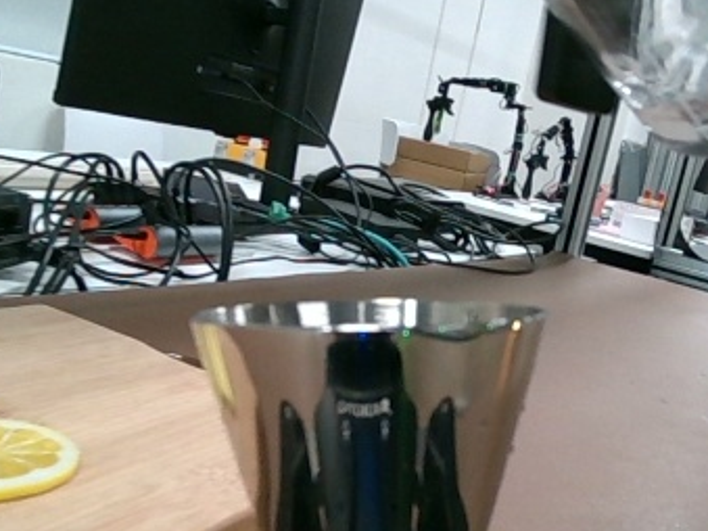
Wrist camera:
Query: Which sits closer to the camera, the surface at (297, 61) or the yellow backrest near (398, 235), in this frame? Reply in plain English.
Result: This image doesn't seem to have a yellow backrest in it.
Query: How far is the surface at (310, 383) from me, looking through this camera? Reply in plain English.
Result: The surface at (310, 383) sits 3.8 inches from the camera.
